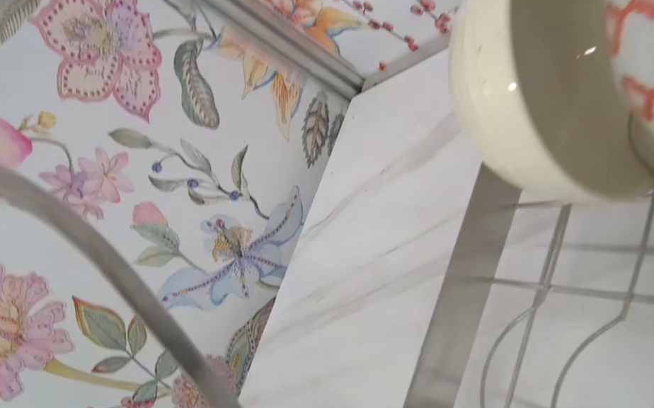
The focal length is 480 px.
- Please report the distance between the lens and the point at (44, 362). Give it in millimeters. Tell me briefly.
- 548 millimetres, roughly.
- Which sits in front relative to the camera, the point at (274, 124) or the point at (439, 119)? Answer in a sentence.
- It's the point at (439, 119).
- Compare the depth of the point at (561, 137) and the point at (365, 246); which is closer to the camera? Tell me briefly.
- Going with the point at (561, 137).
